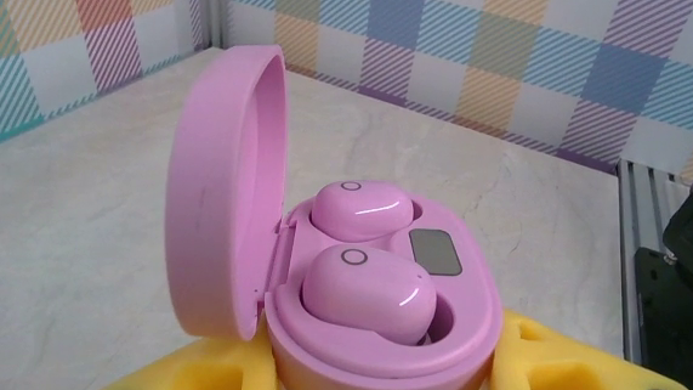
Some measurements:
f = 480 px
the seated purple earbud seen at <368, 288> estimated length - 0.8 in
est. distance the seated purple earbud seen at <368, 288> to the charging case seen at <222, 173> - 1.1 in
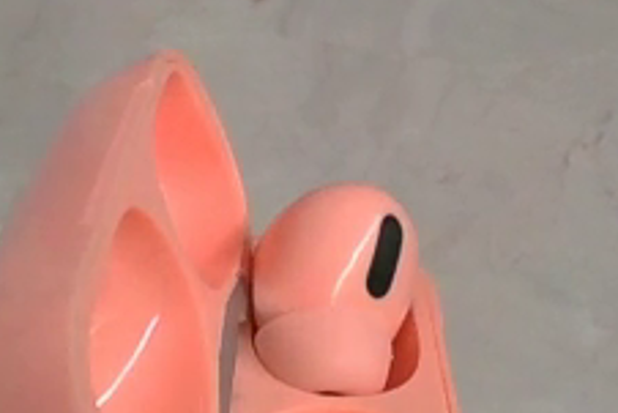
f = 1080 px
est. distance the lid seen at <77, 387> to the seated earbud seen at <334, 266> - 1.4 in
